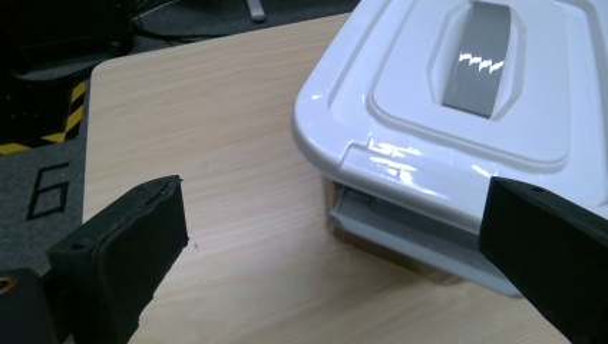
### Check which of pixel (582, 116) and pixel (207, 330) is farther from the camera.
Pixel (207, 330)

### How much larger is the depth of pixel (303, 227) than that of the grey latch at (400, 222)? Roughly is fine.
8 centimeters

### Pixel (304, 139): less than 8.6 centimeters from camera? True or false?
False

